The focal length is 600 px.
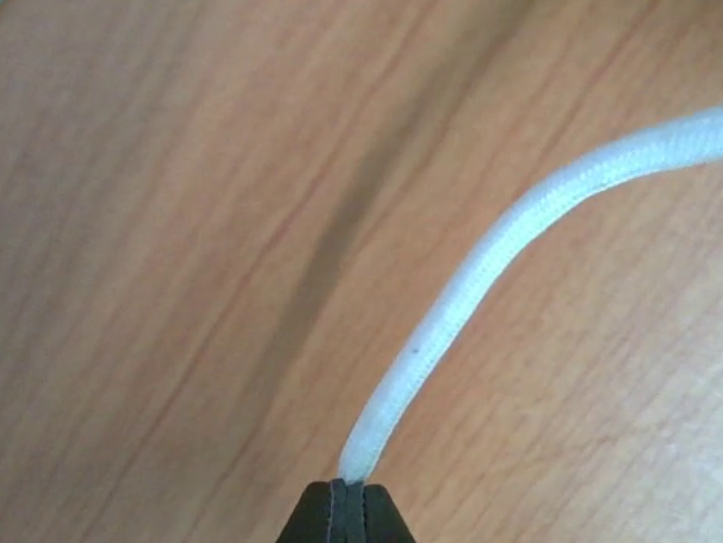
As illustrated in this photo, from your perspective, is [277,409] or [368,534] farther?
[277,409]

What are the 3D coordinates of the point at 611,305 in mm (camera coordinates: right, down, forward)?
(49, 7, 118)

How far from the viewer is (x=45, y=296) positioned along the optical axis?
0.13m

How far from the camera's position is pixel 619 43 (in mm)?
116

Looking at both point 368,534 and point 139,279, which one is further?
point 139,279

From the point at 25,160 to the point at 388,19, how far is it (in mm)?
84

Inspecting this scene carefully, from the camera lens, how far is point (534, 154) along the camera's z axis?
118 millimetres

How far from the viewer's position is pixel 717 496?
0.384 feet

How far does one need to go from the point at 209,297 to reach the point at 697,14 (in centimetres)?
10.9

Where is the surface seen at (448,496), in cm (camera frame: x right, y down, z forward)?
(1.8, 4.7, 12.3)

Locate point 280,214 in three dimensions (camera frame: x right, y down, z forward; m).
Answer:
(-0.017, -0.012, 0.125)

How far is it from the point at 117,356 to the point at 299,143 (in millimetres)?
61

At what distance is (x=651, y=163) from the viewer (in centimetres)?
11.5

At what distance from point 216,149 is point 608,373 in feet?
0.30

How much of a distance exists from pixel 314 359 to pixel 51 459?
67mm

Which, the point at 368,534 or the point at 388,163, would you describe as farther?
the point at 388,163

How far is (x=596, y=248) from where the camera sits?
0.12 meters

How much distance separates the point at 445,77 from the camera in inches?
4.71

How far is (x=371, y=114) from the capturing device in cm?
12.2

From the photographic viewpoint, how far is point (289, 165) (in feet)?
0.41

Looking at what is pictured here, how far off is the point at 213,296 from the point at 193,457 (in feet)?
0.12
